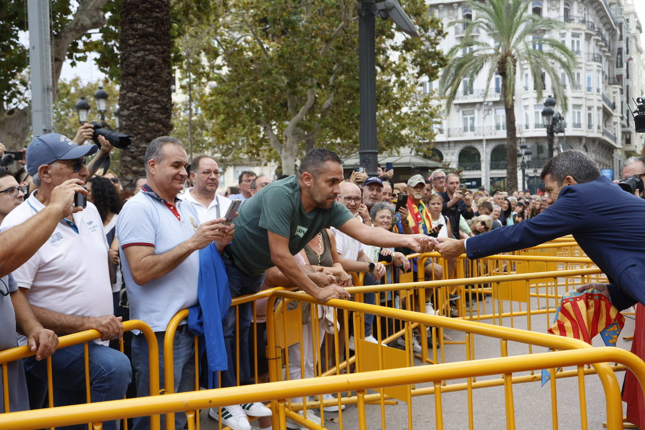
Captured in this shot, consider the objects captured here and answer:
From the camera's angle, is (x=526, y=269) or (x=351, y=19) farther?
(x=351, y=19)

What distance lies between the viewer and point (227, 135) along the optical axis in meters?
27.2

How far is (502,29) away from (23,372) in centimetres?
2851

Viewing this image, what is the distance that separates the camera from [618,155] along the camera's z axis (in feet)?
247

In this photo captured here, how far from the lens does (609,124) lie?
67500mm

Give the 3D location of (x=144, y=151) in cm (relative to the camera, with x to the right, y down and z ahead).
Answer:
(-268, -96, 910)

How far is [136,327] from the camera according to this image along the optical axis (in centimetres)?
340

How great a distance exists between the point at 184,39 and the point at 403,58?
8.03 metres

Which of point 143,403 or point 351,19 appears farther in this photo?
point 351,19

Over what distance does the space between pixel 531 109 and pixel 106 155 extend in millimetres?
56637

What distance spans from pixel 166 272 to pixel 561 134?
193 feet

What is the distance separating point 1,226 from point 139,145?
6.08 meters

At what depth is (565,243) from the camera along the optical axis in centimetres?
863

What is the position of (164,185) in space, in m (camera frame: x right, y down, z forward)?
(-1.03, -0.19, 3.96)

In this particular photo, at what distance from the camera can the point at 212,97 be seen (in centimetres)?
2361

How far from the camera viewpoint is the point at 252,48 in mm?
21547

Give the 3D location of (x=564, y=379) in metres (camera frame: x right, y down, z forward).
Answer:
(2.22, 1.50, 5.54)

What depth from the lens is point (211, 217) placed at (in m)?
5.77

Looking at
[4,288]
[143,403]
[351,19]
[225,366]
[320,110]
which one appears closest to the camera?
[143,403]

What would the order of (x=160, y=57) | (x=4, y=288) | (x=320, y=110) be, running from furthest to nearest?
1. (x=320, y=110)
2. (x=160, y=57)
3. (x=4, y=288)

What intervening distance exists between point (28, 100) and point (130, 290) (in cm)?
1289

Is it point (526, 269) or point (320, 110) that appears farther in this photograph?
point (320, 110)

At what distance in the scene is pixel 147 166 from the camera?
4035 mm
